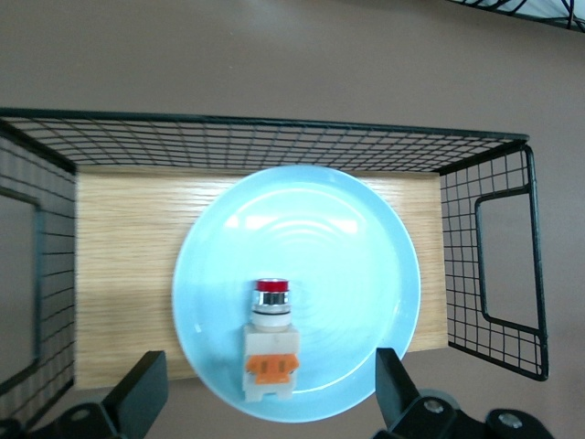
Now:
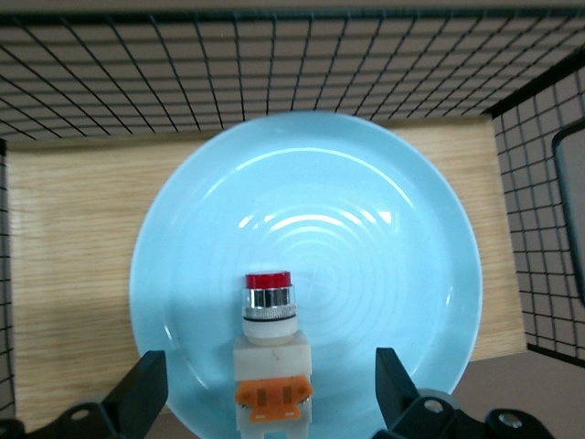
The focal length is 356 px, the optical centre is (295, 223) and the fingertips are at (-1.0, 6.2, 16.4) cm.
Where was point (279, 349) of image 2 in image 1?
[278, 334]
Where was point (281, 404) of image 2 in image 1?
[277, 373]
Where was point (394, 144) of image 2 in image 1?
[367, 191]
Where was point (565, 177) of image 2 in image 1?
[480, 229]
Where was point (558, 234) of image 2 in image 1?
[474, 267]
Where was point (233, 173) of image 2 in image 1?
[250, 204]
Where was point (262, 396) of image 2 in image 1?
[264, 366]
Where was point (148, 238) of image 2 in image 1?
[187, 248]
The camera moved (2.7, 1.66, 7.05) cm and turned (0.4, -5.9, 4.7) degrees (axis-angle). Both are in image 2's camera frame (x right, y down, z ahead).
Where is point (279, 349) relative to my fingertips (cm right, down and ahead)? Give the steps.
Same point in image 1: (278, 334)
Lens distortion: small
Without the rotation = (278, 334) rotated by (-0.4, 5.9, -4.7) degrees = (324, 336)
Disparity in x = 324 - 279 = 45 px
Pixels from centre = 324 - 295 = 29 px
Depth = (focal length * move right - pixels from centre * move ahead) / disparity = (356 * 2.7 - 29 * 7.05) / 45 = (961.2 - 204.45) / 45 = 756.75 / 45 = 16.8 cm
Right of the camera = (x - centre x) * depth / focal length = (279 - 295) * 16.8 / 356 = -0.8 cm
Down from the camera = (y - centre y) * depth / focal length = (349 - 223) * 16.8 / 356 = 5.9 cm
Offset = (right, down, depth) - fingertips = (-0.8, 5.9, 16.8) - (-1.0, 6.2, 16.4) = (0.2, -0.3, 0.4) cm
Between the fingers? yes
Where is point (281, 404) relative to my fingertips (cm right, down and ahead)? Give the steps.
Same point in image 1: (277, 373)
Lens distortion: small
Without the rotation = (277, 373) rotated by (-0.4, 5.9, -4.7) degrees = (326, 376)
Disparity in x = 326 - 281 = 45 px
Pixels from centre = 326 - 295 = 31 px
Depth = (focal length * move right - pixels from centre * move ahead) / disparity = (356 * 2.7 - 31 * 7.05) / 45 = (961.2 - 218.55) / 45 = 742.65 / 45 = 16.5 cm
Right of the camera = (x - centre x) * depth / focal length = (281 - 295) * 16.5 / 356 = -0.6 cm
Down from the camera = (y - centre y) * depth / focal length = (404 - 223) * 16.5 / 356 = 8.4 cm
Offset = (right, down, depth) - fingertips = (-0.6, 8.4, 16.5) - (-1.0, 6.2, 16.4) = (0.4, 2.2, 0.1) cm
Between the fingers? no
